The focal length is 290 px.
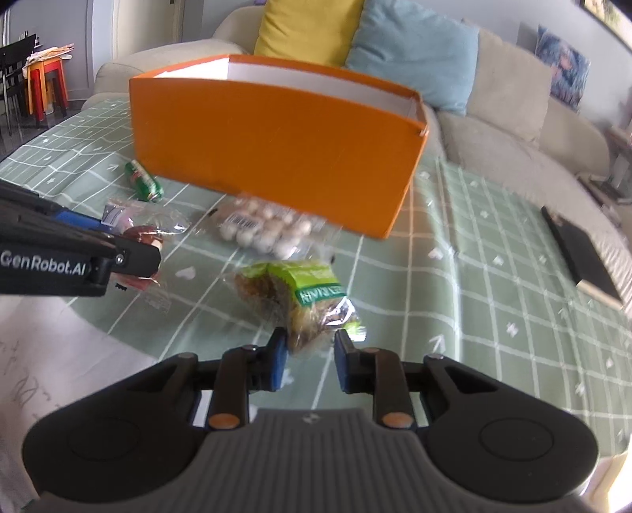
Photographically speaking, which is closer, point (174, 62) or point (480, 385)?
point (480, 385)

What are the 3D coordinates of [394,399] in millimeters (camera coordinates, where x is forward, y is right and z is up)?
(66, 20, -33)

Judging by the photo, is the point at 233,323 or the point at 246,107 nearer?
the point at 233,323

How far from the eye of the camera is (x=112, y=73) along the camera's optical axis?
58.4 cm

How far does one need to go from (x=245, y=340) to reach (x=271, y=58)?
1.295 feet

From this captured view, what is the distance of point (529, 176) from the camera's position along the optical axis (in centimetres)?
53.7

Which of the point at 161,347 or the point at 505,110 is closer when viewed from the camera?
the point at 161,347

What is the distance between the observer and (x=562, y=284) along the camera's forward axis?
0.284m

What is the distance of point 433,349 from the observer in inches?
7.42

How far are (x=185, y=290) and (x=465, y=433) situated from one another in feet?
0.635

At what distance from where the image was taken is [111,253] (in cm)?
9.7

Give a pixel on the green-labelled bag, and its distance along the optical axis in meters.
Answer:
(300, 300), 0.128 meters

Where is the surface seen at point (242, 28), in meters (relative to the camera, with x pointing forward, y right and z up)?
(0.942, -0.300, 1.027)

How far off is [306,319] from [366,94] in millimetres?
359

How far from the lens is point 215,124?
230 millimetres

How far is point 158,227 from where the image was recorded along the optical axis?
155mm

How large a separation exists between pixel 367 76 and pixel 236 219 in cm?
28.3

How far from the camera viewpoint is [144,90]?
0.718ft
